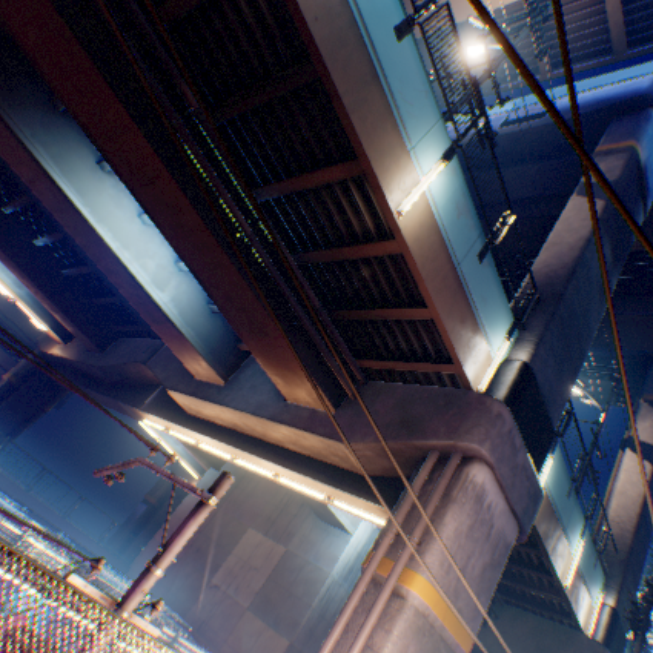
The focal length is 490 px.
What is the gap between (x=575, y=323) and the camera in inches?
559

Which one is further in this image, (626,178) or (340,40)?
(626,178)

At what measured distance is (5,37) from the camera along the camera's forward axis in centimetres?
1212

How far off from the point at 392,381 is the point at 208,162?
7463mm

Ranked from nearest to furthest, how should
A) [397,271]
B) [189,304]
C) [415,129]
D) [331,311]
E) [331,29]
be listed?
[331,29], [415,129], [397,271], [331,311], [189,304]

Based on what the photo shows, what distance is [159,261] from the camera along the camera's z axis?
604 inches

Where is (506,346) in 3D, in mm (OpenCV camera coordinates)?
(4582, 514, 12374)

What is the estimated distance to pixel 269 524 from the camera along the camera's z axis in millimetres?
25177

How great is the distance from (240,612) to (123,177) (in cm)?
1960

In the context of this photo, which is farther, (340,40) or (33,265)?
(33,265)

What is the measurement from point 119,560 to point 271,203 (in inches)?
960

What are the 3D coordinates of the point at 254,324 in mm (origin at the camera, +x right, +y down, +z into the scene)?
(-1810, -32, 12477)

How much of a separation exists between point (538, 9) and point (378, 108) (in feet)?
31.6

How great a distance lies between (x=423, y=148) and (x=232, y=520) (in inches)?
910

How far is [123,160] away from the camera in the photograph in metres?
10.5

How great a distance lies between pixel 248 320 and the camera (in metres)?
12.5

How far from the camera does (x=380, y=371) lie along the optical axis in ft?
45.5

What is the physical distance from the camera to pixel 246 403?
1567 centimetres

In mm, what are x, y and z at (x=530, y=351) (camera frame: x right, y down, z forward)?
(5243, 636, 12441)

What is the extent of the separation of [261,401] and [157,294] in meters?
4.64

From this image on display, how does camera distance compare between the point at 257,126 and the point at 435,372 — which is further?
the point at 435,372

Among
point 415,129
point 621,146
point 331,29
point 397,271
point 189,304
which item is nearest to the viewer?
point 331,29

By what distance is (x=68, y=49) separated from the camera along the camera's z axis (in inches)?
348
